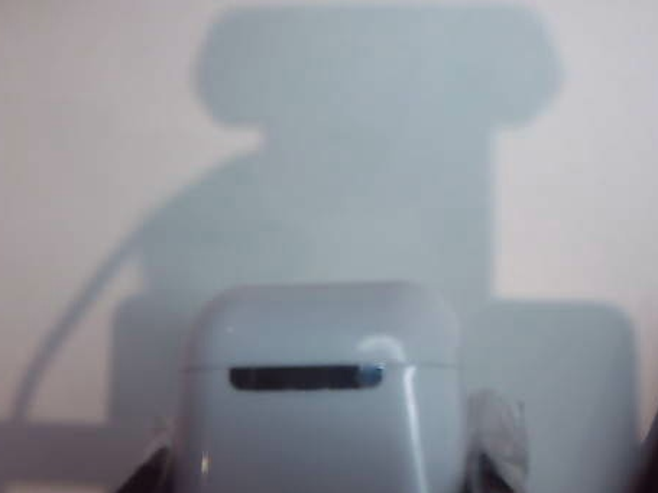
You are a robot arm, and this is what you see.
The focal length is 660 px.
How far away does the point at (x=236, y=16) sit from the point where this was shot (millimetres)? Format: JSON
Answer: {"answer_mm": 161}
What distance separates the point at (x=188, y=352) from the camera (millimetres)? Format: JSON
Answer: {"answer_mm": 101}
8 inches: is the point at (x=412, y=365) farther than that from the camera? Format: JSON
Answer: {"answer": false}
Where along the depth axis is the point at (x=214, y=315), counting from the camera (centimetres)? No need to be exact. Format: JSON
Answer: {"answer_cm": 10}
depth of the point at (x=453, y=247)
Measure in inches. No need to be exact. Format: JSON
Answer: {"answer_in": 6}
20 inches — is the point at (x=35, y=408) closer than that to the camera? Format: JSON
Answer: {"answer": true}
